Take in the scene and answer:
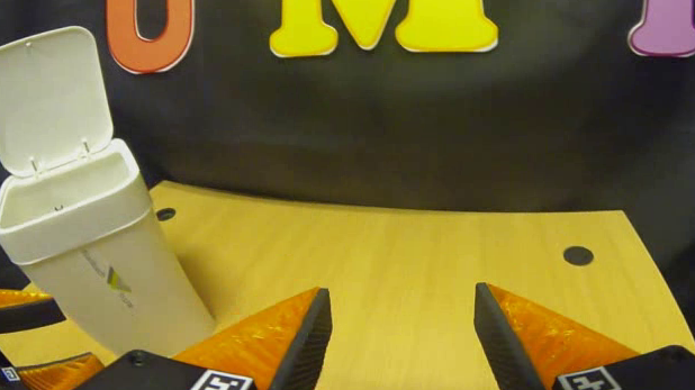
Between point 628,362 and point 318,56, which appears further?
point 318,56

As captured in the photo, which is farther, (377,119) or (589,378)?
(377,119)

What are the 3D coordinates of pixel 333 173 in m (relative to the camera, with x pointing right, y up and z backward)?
(-0.026, 0.044, -0.664)

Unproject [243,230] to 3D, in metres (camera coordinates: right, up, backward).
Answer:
(-0.214, -0.088, -0.717)

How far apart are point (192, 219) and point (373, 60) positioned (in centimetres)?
55.6

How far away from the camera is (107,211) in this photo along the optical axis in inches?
11.56

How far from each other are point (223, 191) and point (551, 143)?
715 mm

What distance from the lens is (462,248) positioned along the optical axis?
0.595m

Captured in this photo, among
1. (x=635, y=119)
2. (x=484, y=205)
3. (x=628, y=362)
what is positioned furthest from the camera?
(x=484, y=205)

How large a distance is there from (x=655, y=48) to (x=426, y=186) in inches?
18.79

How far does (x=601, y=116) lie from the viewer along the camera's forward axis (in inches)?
17.80

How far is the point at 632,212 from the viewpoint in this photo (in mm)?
551

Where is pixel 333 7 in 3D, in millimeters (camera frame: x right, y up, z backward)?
(-30, 311, -465)

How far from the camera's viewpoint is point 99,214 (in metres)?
0.288

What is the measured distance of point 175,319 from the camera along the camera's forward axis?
41.0 cm

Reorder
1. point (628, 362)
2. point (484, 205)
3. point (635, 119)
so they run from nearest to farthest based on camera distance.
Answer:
point (628, 362) → point (635, 119) → point (484, 205)

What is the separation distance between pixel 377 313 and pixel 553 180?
0.393 meters

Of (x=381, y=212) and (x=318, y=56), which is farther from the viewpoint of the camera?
(x=381, y=212)

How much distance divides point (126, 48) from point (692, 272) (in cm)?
143.3

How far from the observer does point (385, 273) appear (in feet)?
1.860

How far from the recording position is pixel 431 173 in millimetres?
613

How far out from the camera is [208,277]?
0.609 meters

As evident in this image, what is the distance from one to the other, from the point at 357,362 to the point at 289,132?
1.438 feet
